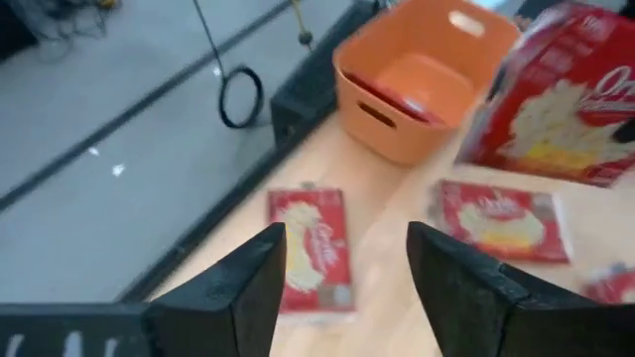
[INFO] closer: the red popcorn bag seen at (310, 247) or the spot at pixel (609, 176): The spot at pixel (609, 176).
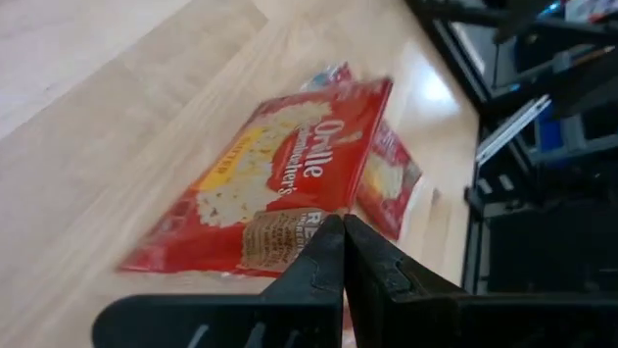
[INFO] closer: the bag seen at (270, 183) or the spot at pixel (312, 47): The bag seen at (270, 183).
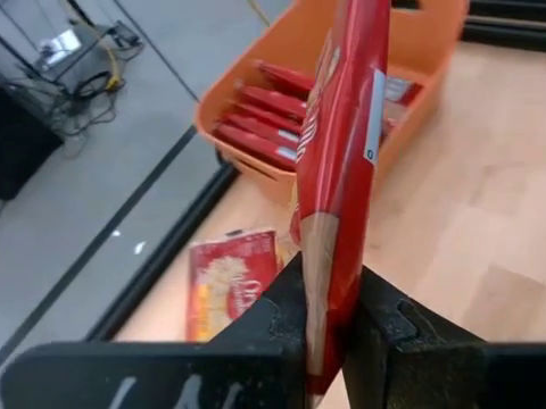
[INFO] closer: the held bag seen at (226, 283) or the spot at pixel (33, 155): The held bag seen at (226, 283).
